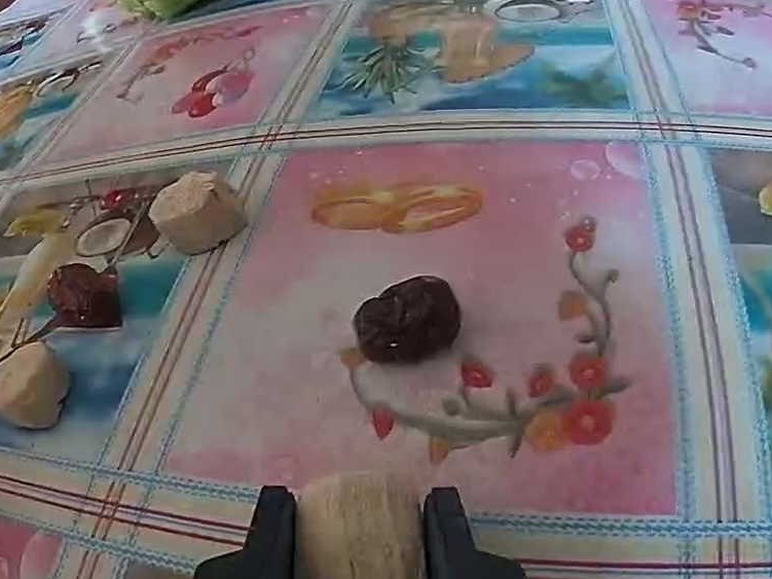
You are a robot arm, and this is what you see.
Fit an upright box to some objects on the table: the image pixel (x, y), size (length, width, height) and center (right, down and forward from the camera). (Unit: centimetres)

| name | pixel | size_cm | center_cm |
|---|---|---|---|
| dark red dried date | [413, 320] | [2.5, 1.3, 1.6] | [0.5, 0.9, 15.1] |

